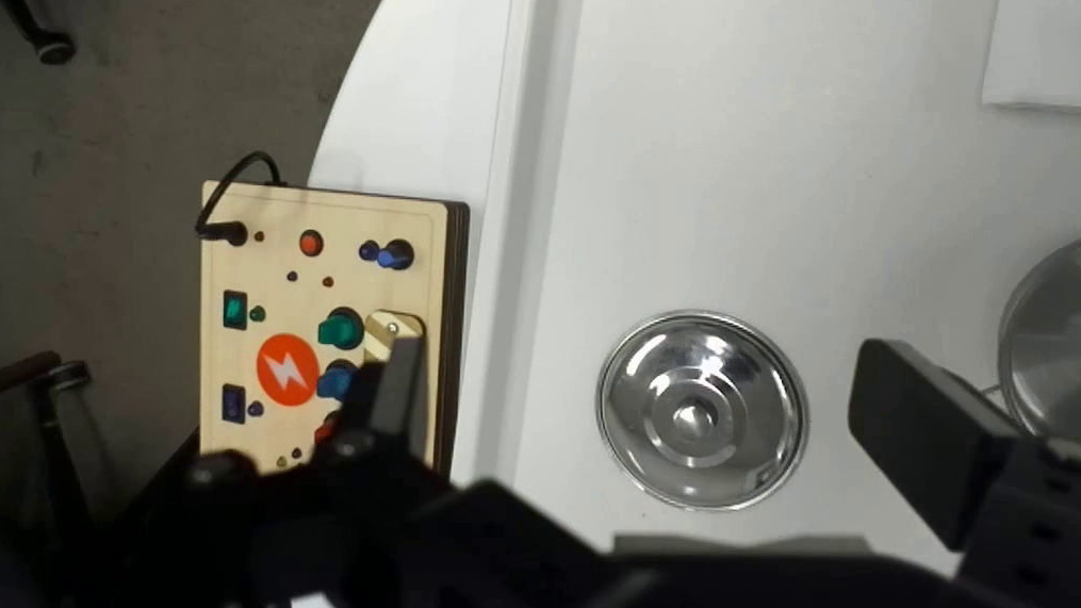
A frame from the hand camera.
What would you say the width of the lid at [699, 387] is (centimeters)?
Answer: 9.4
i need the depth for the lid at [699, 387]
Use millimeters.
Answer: 361
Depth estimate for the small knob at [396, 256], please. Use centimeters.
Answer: 37.7
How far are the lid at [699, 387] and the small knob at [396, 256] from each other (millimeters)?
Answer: 155
